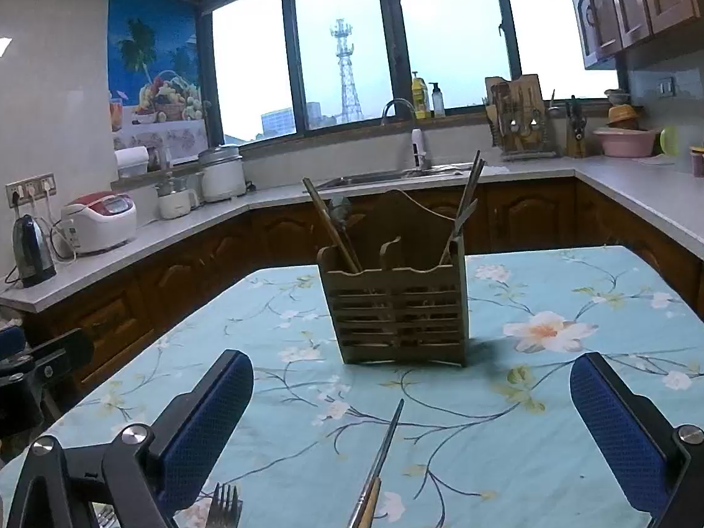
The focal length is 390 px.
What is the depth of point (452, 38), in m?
1.919
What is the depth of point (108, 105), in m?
1.338
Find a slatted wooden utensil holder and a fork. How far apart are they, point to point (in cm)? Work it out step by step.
Slatted wooden utensil holder: pixel (399, 314), depth ~ 38.8 cm
Fork: pixel (226, 507), depth ~ 22.5 cm
Gap in the image plane ~ 19.1 cm
Depth gap = 38.8 - 22.5 = 16.3 cm
Distance = sqrt(gap in the image plane**2 + depth gap**2) = sqrt(19.1**2 + 16.3**2) = 25.1 cm
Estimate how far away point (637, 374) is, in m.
0.309
